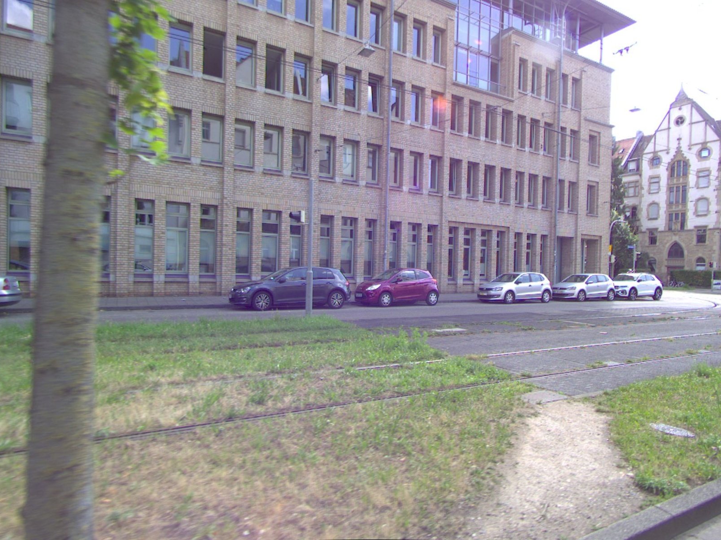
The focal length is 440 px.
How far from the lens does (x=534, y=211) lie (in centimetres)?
2726

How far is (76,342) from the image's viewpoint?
7570 mm

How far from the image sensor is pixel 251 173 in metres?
18.9

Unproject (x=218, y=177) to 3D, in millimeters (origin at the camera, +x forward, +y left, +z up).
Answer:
(18281, 5763, 3609)

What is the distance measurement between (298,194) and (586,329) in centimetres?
1330

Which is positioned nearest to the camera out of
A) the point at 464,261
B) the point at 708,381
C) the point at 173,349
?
the point at 708,381

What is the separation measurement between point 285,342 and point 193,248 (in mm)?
11707

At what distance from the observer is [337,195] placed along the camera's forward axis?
20.8 metres

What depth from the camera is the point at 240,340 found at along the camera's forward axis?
8.03m

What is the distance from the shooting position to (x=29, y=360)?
6117 millimetres

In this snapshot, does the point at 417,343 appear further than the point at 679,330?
No

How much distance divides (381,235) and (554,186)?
13.0 metres

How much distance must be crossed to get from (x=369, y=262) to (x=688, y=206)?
55.4m

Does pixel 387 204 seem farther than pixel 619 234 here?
No

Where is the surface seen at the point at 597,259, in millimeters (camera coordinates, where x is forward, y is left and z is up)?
(30215, -16464, 674)

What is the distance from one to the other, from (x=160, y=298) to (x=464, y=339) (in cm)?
1119

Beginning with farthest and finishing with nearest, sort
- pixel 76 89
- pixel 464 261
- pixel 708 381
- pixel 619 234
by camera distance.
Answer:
pixel 619 234, pixel 464 261, pixel 708 381, pixel 76 89

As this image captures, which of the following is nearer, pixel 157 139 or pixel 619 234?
pixel 157 139

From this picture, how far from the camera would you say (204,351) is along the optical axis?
6987 millimetres

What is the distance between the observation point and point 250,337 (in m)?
8.25

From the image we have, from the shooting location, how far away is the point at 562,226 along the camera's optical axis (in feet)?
93.2

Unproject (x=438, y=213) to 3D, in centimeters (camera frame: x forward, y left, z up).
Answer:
(2360, -416, 290)

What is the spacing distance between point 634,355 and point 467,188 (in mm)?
22754
